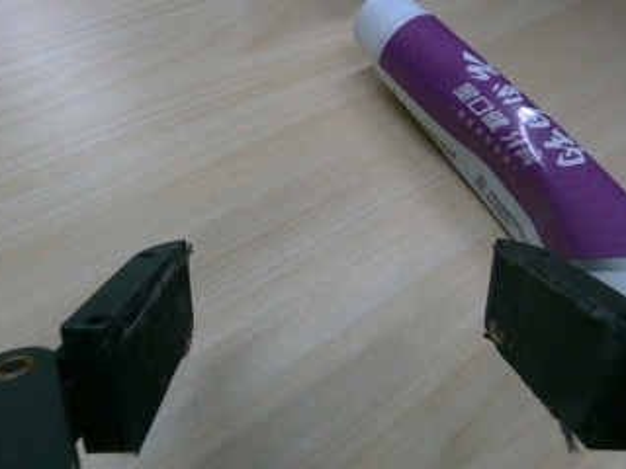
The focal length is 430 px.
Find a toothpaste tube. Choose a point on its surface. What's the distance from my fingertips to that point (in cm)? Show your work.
Where the fingertips would meet: at (345, 258), depth: about 11.2 cm
Toothpaste tube: at (564, 210), depth: about 12.1 cm
Forward = object depth - fingertip depth = 12.1 - 11.2 = 0.9 cm
Right of the fingertips: about 6.4 cm
Down from the fingertips: about -1.3 cm
Straight-line distance = sqrt(forward^2 + right^2 + down^2) = sqrt(0.9^2 + 6.4^2 + (-1.3)^2) = 6.6 cm
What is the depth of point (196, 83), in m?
0.181
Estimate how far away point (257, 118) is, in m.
0.171
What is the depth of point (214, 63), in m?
0.190
